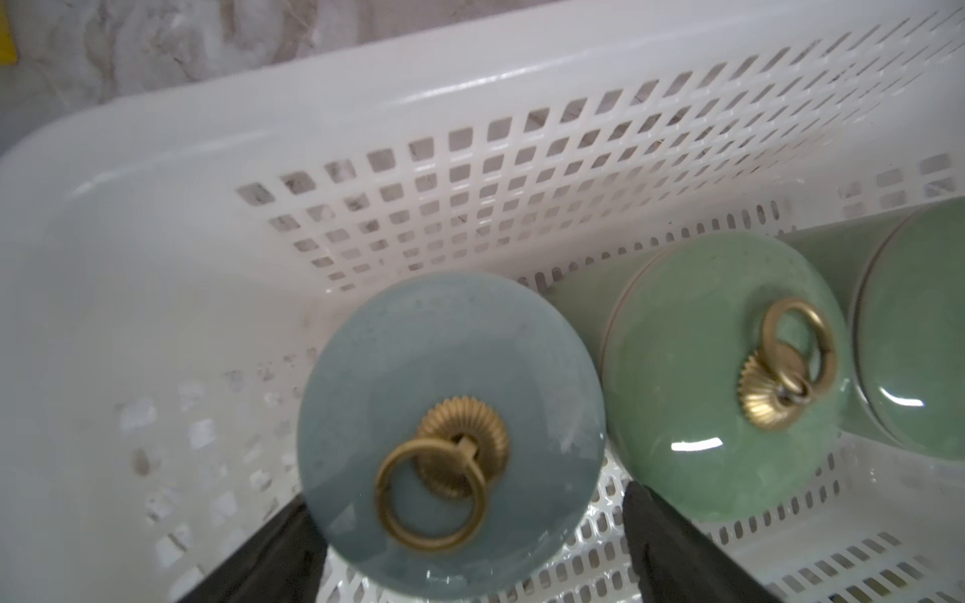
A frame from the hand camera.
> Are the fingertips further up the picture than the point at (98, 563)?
yes
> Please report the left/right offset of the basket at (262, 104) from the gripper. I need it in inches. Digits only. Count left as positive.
+1.7
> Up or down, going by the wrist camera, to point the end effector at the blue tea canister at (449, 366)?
up
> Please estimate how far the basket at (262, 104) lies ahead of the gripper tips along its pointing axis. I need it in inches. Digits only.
0.5
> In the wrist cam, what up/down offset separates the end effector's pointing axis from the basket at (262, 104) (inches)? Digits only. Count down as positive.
-3.6
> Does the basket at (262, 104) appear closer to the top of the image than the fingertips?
yes
